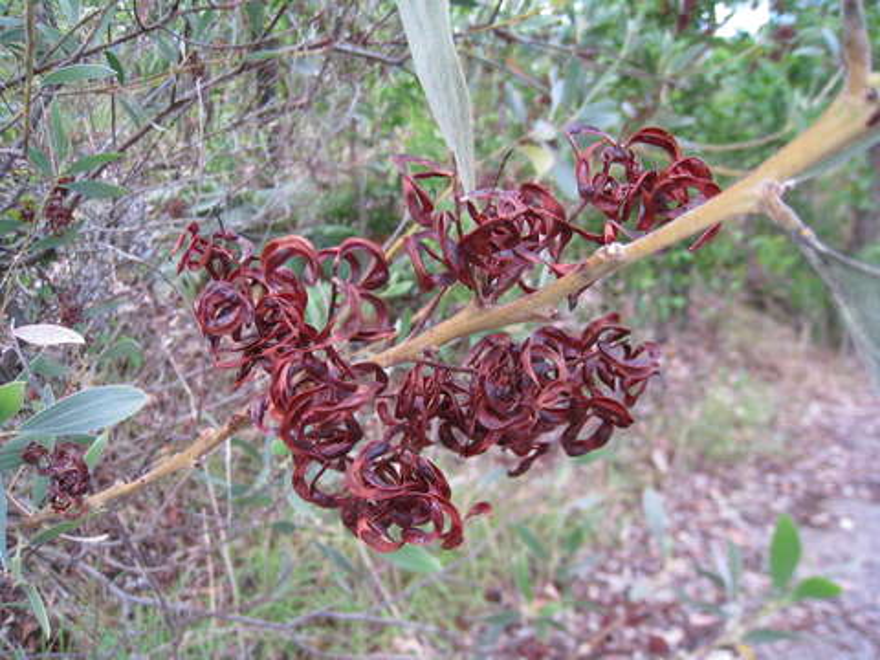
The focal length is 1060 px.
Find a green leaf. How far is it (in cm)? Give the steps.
Position in the image: (87, 411)
Edges: (19, 431), (145, 395)
Size in the image = sqrt((145 - 19)^2 + (431 - 395)^2) = 131 px
True size: about 5.5 cm
Distance from the camera = focal length * true size / size in the image = 1060 * 5.5 / 131 = 44.5 cm
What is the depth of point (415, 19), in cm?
39.9
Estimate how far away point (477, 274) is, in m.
0.421
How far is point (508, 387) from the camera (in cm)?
41.8
